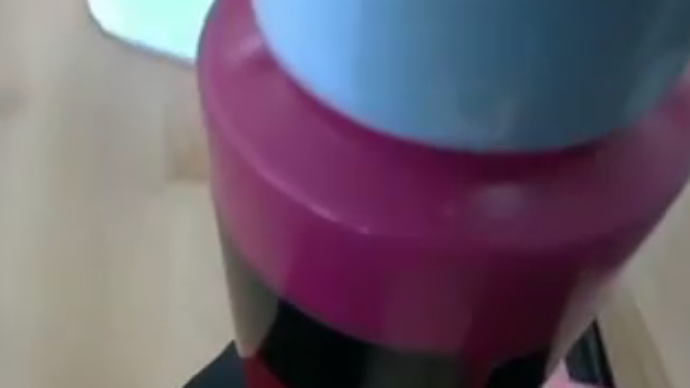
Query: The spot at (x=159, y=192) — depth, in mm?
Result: 233
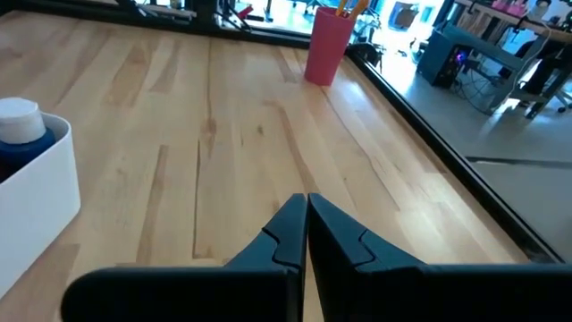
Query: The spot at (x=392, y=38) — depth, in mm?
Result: 4321
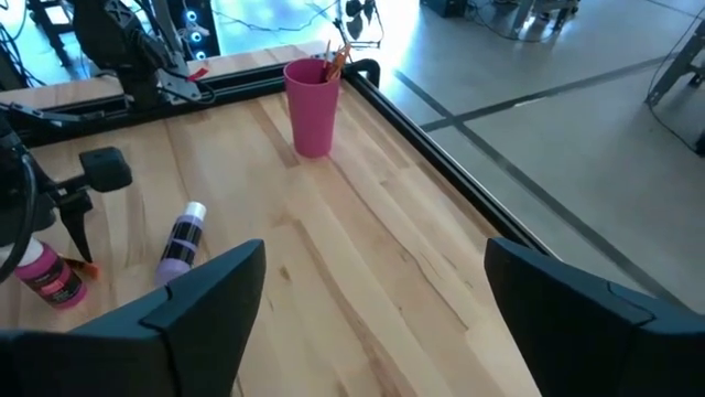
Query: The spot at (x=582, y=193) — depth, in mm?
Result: 1766
